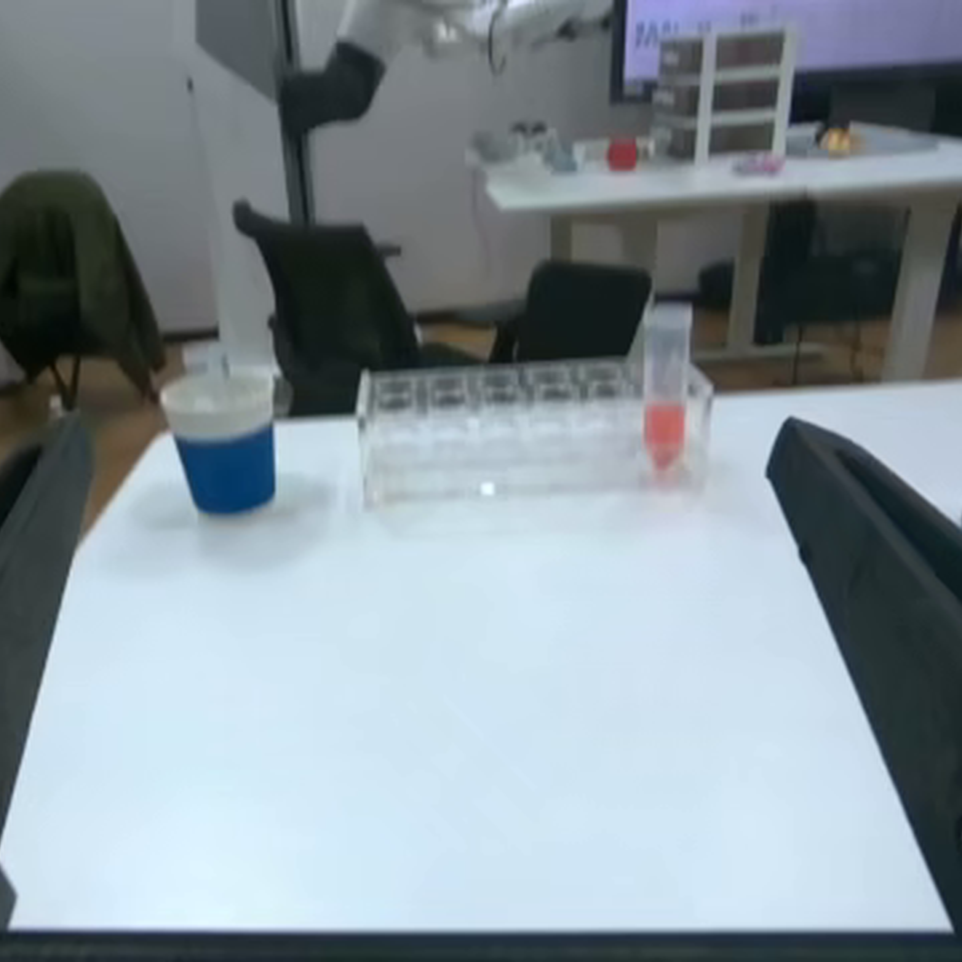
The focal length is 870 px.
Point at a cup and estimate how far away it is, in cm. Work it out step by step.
Location: (215, 404)
Edges: (217, 375), (217, 514)
Apparent size = 514 − 375 = 139 px
Real size ≈ 9.8 cm
Distance from the camera = focal length × real size / apparent size = 870 × 9.8 / 139 = 61.3 cm
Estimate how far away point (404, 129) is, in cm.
329.2
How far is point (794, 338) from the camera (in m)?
3.04
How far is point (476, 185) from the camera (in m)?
3.39
